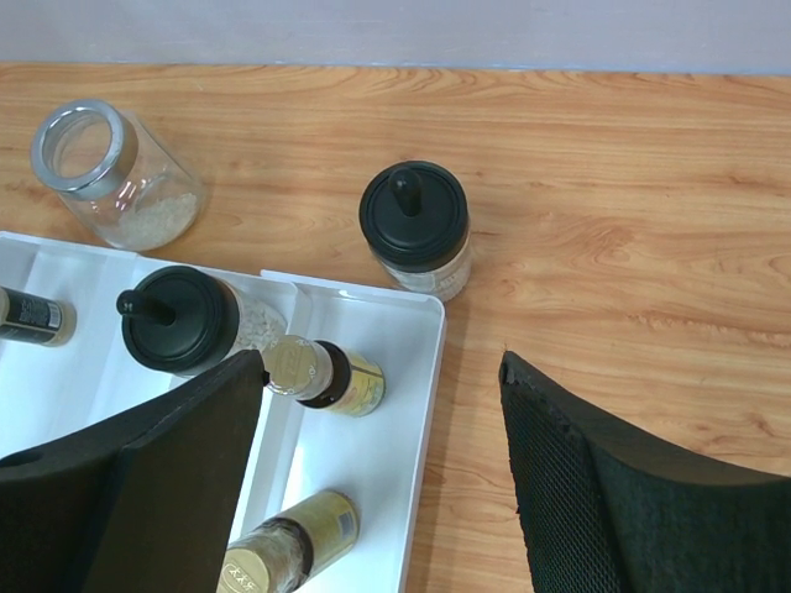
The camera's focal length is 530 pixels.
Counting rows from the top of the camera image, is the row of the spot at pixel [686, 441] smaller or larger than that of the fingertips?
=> The row number is larger for the spot at pixel [686, 441].
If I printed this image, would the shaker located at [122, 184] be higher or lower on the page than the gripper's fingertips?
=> The shaker located at [122, 184] is higher in the image.
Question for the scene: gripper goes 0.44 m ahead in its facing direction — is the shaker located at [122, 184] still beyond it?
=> no
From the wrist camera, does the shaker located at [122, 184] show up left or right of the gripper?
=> Left, that's it.
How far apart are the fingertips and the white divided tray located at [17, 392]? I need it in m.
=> Around 0.415 m, I'd say.
